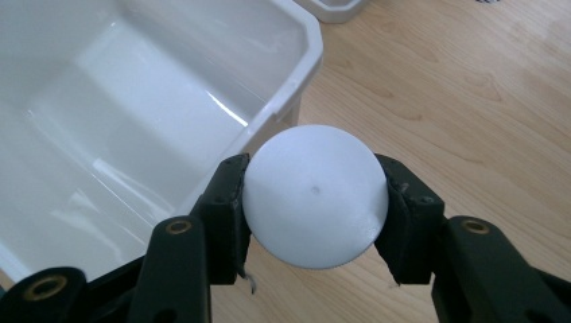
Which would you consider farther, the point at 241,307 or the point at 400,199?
the point at 241,307

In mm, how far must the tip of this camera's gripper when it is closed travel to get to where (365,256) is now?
157

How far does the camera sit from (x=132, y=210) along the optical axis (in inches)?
9.81

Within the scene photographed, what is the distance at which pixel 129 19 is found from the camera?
29.0cm

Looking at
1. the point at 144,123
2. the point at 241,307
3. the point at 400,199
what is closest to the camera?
the point at 400,199

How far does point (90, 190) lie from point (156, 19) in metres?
0.172

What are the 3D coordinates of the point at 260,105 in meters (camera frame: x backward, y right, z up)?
(-0.267, -0.022, 0.051)

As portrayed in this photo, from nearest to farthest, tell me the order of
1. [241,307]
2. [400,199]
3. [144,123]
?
1. [400,199]
2. [241,307]
3. [144,123]

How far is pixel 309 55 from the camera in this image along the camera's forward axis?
0.452 feet

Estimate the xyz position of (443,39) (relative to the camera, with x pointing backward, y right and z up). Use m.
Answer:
(-0.281, 0.153, 0.117)

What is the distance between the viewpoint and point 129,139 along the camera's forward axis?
0.864ft

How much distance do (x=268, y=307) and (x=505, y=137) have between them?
0.252m

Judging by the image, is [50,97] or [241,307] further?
[50,97]

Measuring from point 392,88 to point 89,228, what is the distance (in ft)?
0.964

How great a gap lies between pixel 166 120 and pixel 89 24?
0.122 metres

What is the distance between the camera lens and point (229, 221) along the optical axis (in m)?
0.073

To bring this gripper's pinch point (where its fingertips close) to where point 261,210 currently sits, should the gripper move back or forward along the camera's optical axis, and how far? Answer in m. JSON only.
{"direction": "back", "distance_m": 0.029}

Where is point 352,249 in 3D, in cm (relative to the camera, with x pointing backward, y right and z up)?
(-7.9, 1.8, -2.4)

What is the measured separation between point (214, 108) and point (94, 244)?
15.2 centimetres

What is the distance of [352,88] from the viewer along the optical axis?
10.70 inches

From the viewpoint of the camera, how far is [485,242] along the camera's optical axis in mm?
63

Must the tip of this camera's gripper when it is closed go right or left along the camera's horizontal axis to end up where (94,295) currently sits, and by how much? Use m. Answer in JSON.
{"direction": "left", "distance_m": 0.048}

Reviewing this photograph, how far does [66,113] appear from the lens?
27.0cm

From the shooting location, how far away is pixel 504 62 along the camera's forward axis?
0.901 feet

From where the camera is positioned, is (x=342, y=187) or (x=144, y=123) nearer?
(x=342, y=187)

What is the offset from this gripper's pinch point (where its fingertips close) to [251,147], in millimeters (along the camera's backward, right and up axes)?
(-25, -25, 13)

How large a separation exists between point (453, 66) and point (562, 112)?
0.337 feet
